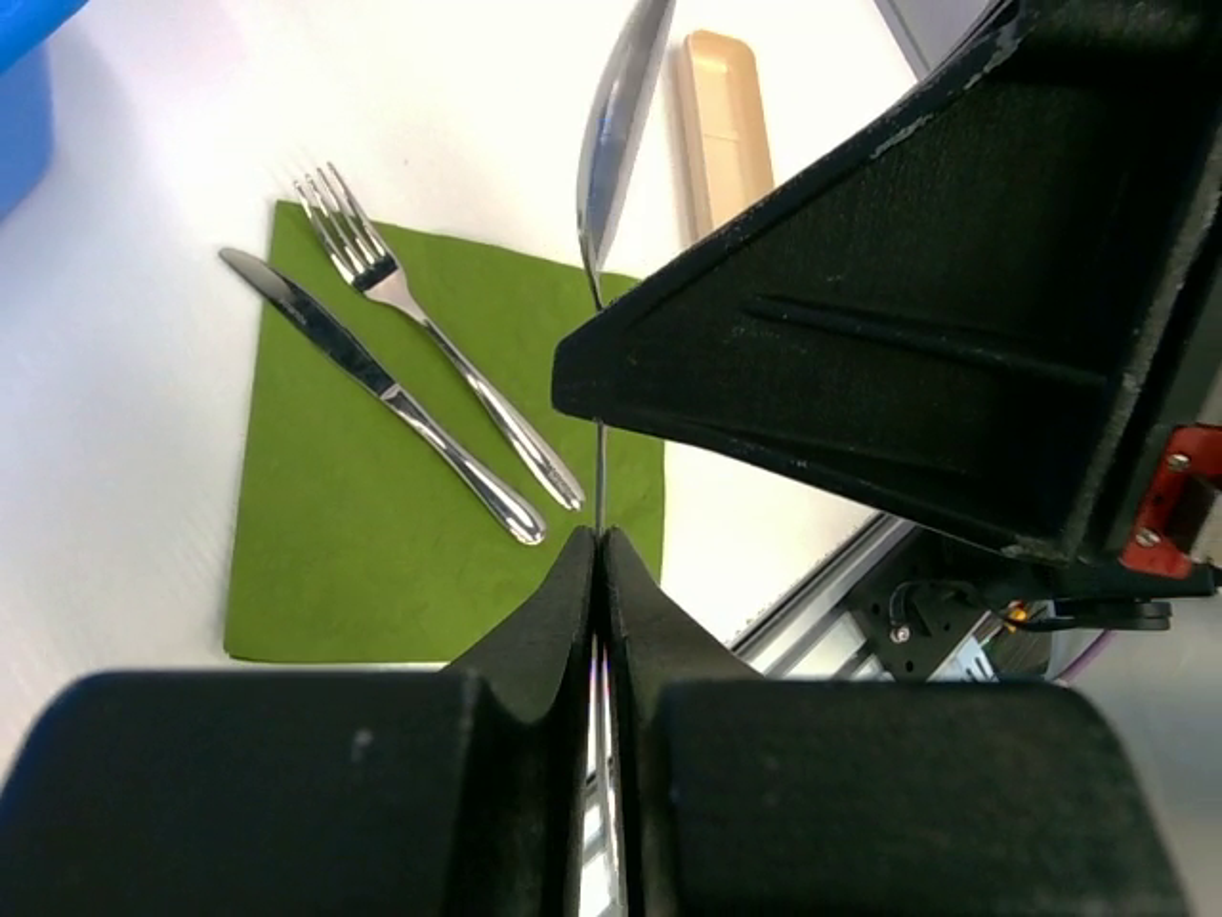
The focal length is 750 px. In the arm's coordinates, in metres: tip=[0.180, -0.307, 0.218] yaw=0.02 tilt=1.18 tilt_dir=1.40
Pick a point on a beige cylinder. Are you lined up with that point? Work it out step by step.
Beige cylinder: at (726, 125)
Where the gripper would land if lowered straight down: (406, 612)
Gap right in the image ≈ 0.165 m
Gap up in the image ≈ 0.288 m
Image right, in the arm's axes = (cos(yaw), sin(yaw)) = (cos(0.02), sin(0.02)) = (1.000, 0.020)
Image up, in the arm's axes = (-sin(yaw), cos(yaw)) = (-0.020, 1.000)
Move = gap right × image right + gap up × image up = 0.165 × (1.000, 0.020) + 0.288 × (-0.020, 1.000) = (0.159, 0.291) m
Goal = tip + move = (0.180, -0.307) + (0.159, 0.291) = (0.339, -0.016) m
Distance to move = √(0.159² + 0.291²) = 0.332 m
Lined up (within 0.02 m)? 0.332 ≥ 0.02, so no
